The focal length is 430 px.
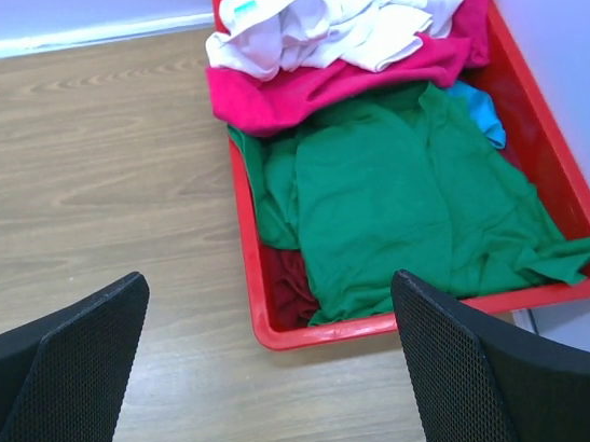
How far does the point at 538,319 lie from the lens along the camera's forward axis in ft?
1.434

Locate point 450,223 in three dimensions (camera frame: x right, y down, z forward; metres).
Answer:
(0.133, 0.002, 0.366)

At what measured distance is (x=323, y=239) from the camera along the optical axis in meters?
0.362

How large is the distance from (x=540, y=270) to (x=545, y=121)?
0.467ft

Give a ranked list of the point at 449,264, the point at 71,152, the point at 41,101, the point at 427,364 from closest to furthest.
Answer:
1. the point at 427,364
2. the point at 449,264
3. the point at 71,152
4. the point at 41,101

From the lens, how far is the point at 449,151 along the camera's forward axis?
399 mm

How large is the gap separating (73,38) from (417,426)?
2.031 feet

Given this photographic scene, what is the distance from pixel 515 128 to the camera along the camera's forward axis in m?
0.420

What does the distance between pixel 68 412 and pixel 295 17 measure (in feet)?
1.126

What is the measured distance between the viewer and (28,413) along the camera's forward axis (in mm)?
79

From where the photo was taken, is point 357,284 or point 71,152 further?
point 71,152

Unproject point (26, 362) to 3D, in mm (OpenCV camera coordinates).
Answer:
(-52, 27, 79)

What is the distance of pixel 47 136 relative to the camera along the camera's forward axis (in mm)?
498

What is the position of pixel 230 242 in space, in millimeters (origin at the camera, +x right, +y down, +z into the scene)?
(-67, 22, 434)

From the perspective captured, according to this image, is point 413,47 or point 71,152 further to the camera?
point 71,152

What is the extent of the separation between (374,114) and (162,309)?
275 millimetres

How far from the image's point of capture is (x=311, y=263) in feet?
1.179

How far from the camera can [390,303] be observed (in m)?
0.357

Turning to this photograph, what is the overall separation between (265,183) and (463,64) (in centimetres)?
23.2

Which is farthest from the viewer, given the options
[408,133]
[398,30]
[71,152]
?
[71,152]

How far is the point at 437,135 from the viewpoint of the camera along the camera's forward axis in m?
0.401

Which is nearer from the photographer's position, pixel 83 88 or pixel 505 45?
pixel 505 45

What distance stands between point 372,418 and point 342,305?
104 mm
